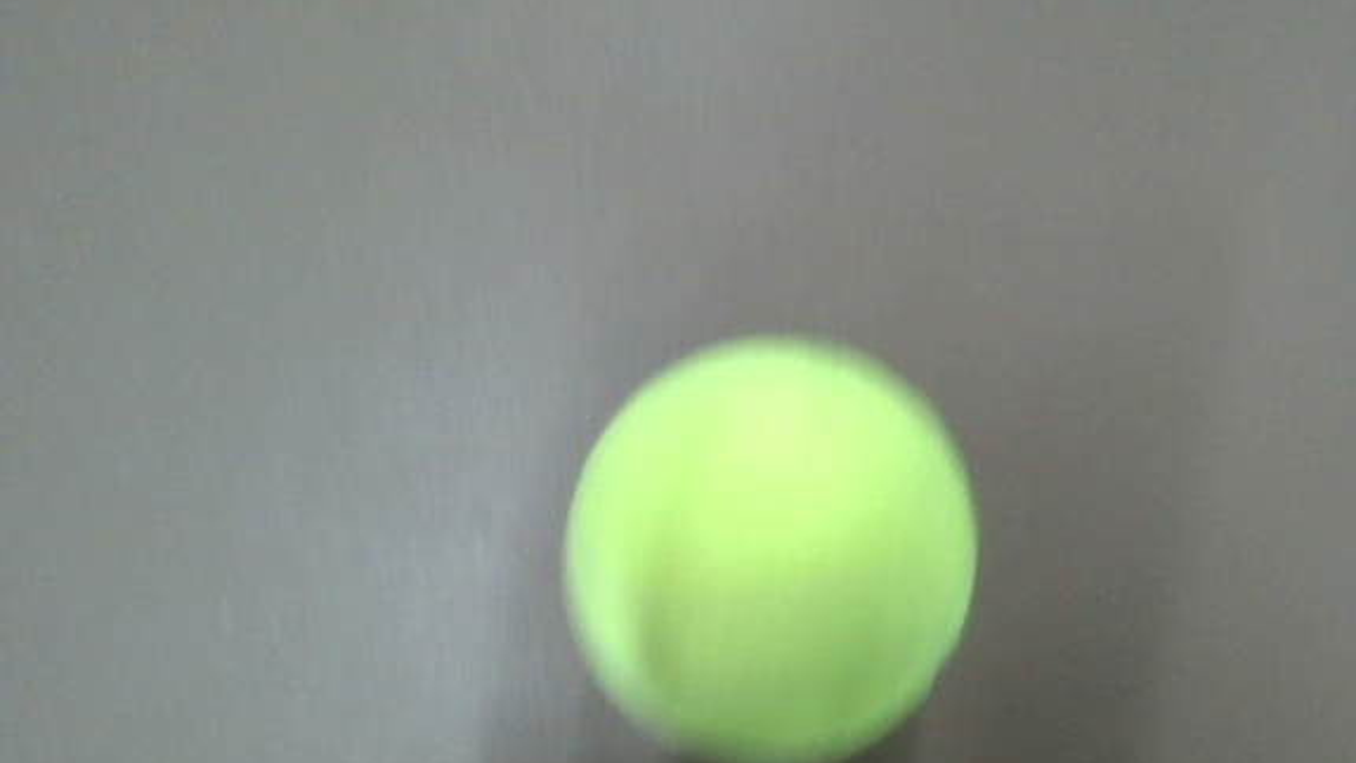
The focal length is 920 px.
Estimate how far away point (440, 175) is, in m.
0.172
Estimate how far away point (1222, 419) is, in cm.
18.1
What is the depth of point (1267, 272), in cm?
18.4
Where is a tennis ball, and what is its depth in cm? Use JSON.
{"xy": [768, 551], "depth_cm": 15.6}
